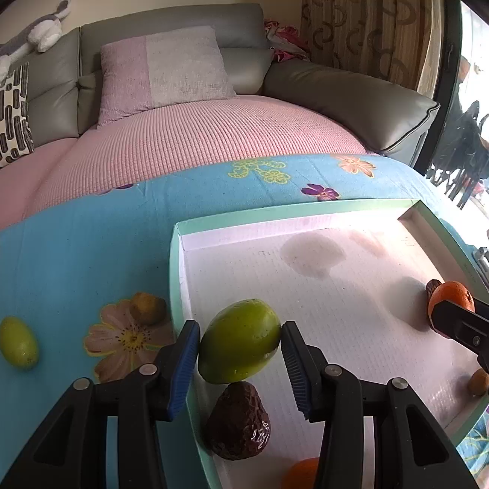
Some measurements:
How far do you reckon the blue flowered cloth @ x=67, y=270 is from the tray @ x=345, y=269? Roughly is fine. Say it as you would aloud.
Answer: Ten inches
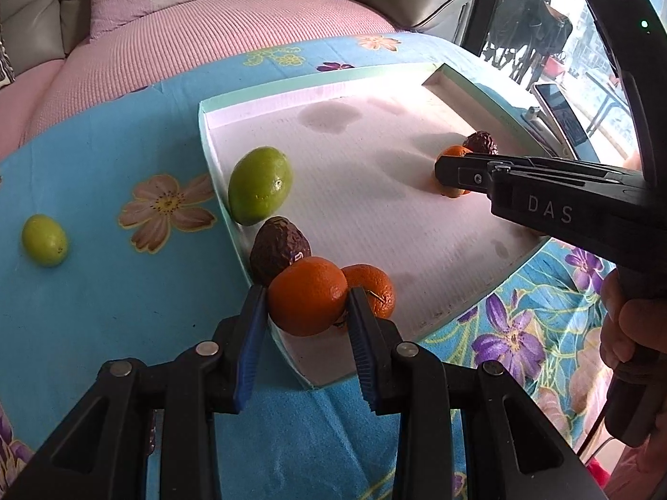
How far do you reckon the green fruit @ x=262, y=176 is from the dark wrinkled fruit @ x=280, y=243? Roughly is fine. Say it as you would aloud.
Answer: Two inches
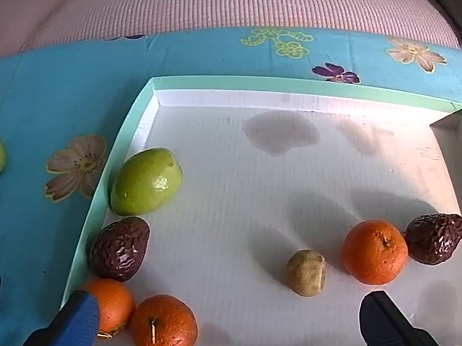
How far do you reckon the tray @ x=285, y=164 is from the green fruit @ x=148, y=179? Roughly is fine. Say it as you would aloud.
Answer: Four inches
